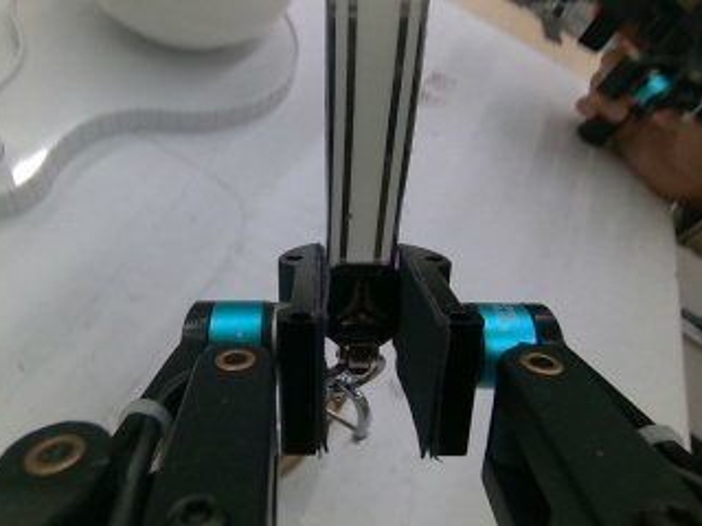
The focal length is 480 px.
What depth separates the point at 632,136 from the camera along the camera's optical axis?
0.390 meters

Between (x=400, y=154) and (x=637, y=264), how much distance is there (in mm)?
316

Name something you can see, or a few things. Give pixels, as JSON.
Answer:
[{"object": "metal ring", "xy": [349, 397]}]

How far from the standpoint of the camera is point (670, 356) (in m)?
0.301

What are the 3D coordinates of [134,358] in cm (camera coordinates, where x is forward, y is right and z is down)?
(18.7, -8.8, 3.9)

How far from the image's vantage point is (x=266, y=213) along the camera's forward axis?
9.78 inches

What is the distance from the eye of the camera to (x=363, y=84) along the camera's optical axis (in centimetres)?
7.9

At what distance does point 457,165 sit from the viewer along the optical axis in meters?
0.327

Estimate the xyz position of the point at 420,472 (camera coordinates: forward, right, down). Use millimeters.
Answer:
(206, 29, 90)

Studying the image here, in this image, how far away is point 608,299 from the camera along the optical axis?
12.16 inches

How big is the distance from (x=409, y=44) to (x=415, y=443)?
0.178 meters

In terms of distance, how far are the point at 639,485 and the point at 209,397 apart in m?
0.049

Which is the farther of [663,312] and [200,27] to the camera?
[663,312]

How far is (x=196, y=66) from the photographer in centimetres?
26.8

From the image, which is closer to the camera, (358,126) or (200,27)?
(358,126)

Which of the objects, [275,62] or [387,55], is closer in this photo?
[387,55]

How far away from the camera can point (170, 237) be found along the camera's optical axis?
0.221 m

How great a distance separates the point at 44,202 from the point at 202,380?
0.629 ft
